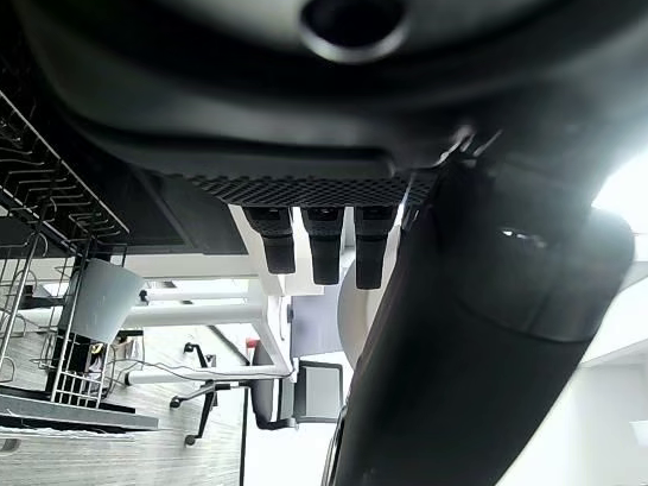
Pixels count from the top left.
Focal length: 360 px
distance camera the spot at (534,329)
A: 98 mm B: 57 mm

B: 57 mm

Need the farther of the spot at (538,363) and the spot at (78,235) from the camera.
A: the spot at (538,363) B: the spot at (78,235)

B: the spot at (78,235)

What's the camera's distance to the spot at (538,361)?
A: 123 mm B: 59 mm

B: 59 mm

The spot at (481,240) is how far from the camera?
A: 59 mm B: 30 mm

A: 59 mm

Find the distance between the spot at (572,365) and the camera.
A: 165 mm B: 61 mm C: 100 mm D: 37 mm

B: 61 mm

Depth to the spot at (629,266), please.
A: 152 mm B: 57 mm C: 93 mm

B: 57 mm

Distance, the spot at (572,365) to the spot at (78,235)?
A: 1235 mm B: 749 mm C: 2037 mm

B: 749 mm

